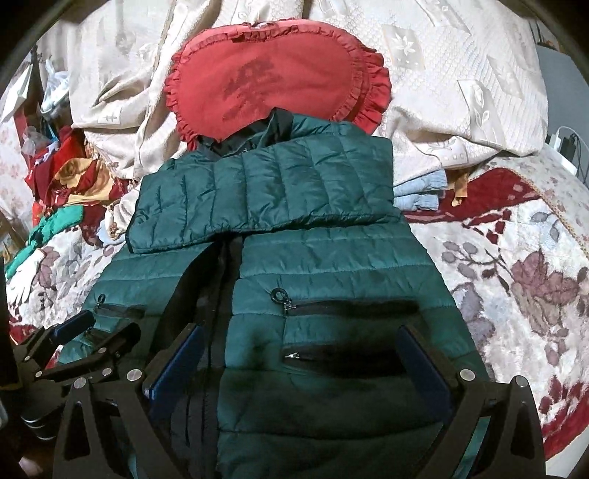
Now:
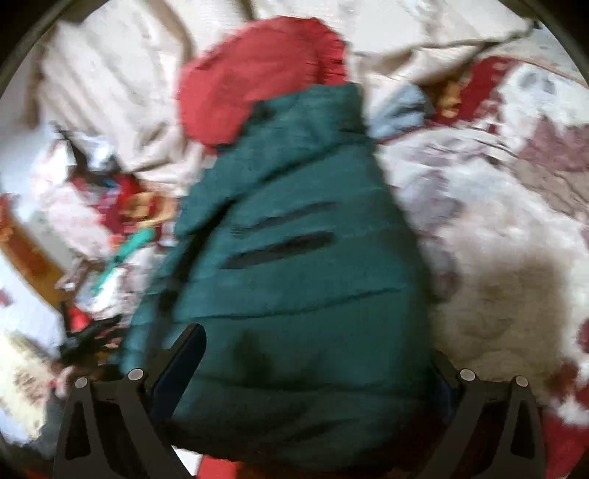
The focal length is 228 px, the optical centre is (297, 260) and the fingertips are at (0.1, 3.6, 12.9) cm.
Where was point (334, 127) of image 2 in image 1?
[381, 193]
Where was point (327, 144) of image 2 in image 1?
[375, 214]
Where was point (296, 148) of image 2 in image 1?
[337, 201]
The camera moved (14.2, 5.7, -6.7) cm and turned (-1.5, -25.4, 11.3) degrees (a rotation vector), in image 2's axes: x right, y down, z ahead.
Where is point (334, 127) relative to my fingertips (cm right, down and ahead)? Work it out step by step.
Match in image 1: (381, 193)
Lens distortion: significant, but it mostly cancels in the depth
Without the rotation = (381, 193) rotated by (1.5, 25.4, -11.3) degrees = (507, 131)
Shift in x = 507 − 334 = 173 px
Pixels from centre = 507 − 297 = 210 px
Depth = (focal length × move right − pixels from centre × move ahead) / shift = (228 × 14.2 − 210 × (-6.7)) / 173 = (3237.6 − (-1407)) / 173 = 4644.6 / 173 = 26.8 cm
Right of the camera ≈ 5.1 cm
Down from the camera ≈ -18.0 cm
From the fingertips = (right, down, depth) − fingertips = (5.1, -18.0, 26.8) − (0.1, 3.6, 12.9) = (5.0, -21.6, 13.9) cm
Would the fingertips close on that exact spot? no
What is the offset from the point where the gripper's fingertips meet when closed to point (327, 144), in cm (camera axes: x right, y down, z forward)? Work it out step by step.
Match in image 1: (375, 214)
Lens distortion: significant, but it mostly cancels in the depth
Without the rotation = (375, 214) rotated by (1.5, 25.4, -11.3) degrees = (503, 161)
Shift in x = 503 − 327 = 176 px
Pixels from centre = 503 − 297 = 206 px
Depth = (focal length × move right − pixels from centre × move ahead) / shift = (228 × 14.2 − 206 × (-6.7)) / 176 = (3237.6 − (-1380.2)) / 176 = 4617.8 / 176 = 26.2 cm
Right of the camera ≈ 3.9 cm
Down from the camera ≈ -14.8 cm
From the fingertips = (right, down, depth) − fingertips = (3.9, -14.8, 26.2) − (0.1, 3.6, 12.9) = (3.8, -18.4, 13.3) cm
Would the fingertips close on that exact spot? no
